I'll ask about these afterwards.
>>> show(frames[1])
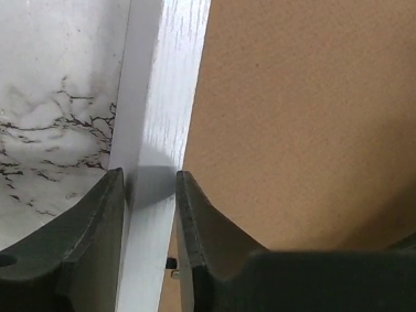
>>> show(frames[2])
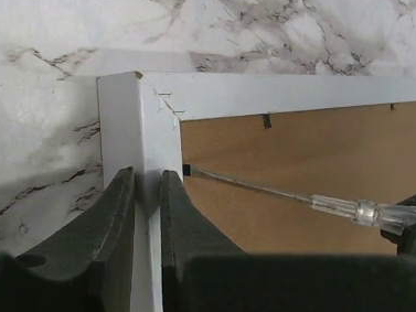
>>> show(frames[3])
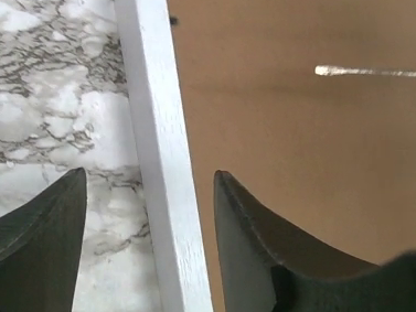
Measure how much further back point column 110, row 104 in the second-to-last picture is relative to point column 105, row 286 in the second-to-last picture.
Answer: Approx. 7.6 cm
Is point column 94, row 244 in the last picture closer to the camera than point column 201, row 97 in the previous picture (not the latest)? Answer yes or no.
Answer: No
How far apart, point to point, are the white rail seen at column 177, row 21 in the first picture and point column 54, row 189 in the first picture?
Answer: Approx. 7.6 cm
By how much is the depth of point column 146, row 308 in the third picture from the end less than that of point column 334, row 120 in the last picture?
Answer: 13.9 cm
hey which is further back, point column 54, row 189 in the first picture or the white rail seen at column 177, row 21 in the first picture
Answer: Point column 54, row 189 in the first picture
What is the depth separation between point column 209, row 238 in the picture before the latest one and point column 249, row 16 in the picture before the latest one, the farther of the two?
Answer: Approx. 13.7 cm
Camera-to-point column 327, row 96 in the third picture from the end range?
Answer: Approx. 19.3 cm
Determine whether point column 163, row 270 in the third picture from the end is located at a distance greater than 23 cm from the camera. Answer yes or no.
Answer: No
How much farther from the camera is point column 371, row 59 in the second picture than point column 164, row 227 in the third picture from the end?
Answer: 18.2 cm
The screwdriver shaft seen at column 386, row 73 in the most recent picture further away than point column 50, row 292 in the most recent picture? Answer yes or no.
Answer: Yes
